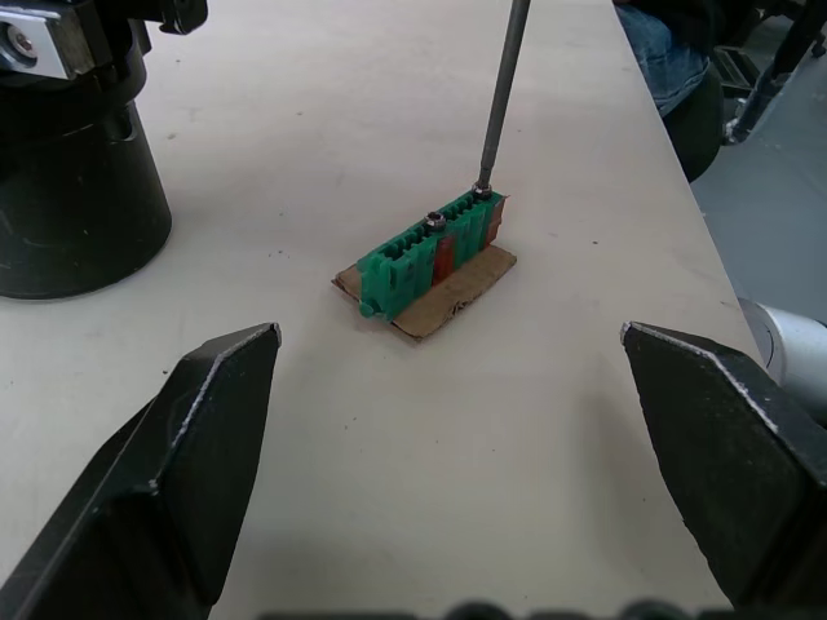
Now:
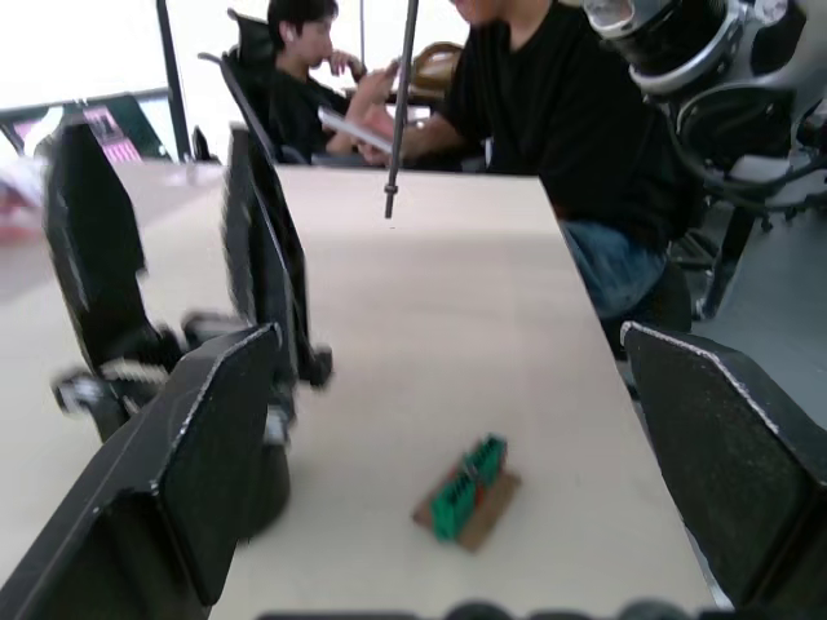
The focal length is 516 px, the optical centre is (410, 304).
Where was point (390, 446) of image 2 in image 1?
[320, 192]
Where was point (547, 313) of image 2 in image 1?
[571, 58]
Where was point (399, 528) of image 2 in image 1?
[313, 298]
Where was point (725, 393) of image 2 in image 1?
on the gripper
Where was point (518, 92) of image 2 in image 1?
out of view
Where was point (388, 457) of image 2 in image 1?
[313, 206]
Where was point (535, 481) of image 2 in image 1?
[529, 253]
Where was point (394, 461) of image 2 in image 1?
[322, 212]
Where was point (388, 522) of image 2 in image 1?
[295, 289]
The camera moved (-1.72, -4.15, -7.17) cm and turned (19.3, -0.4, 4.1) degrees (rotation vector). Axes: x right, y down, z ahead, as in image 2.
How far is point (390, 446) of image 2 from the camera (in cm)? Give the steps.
Same point in image 1: (320, 192)
Lens distortion: small
With the camera's turn undone = (320, 192) rotated by (-19.3, 0.4, -4.1) degrees = (323, 374)
Disparity in y = 374 - 446 = -72 px
Pixels from centre = 374 - 304 = 70 px
Depth = (focal length × move down - pixels from centre × move ahead) / disparity = (516 × (-4.15) - 70 × (-7.17)) / (-72) = (-2141.4 - (-501.9)) / (-72) = -1639.5 / (-72) = 22.8 cm
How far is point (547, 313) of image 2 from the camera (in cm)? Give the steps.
Same point in image 1: (571, 58)
Lens distortion: small
With the camera's turn undone = (571, 58) rotated by (-19.3, 0.4, -4.1) degrees = (549, 238)
Disparity in y = 238 - 313 = -75 px
Pixels from centre = 238 - 304 = -66 px
Depth = (focal length × move down - pixels from centre × move ahead) / disparity = (516 × (-4.15) - (-66) × (-7.17)) / (-75) = (-2141.4 - 473.22) / (-75) = -2614.62 / (-75) = 34.9 cm
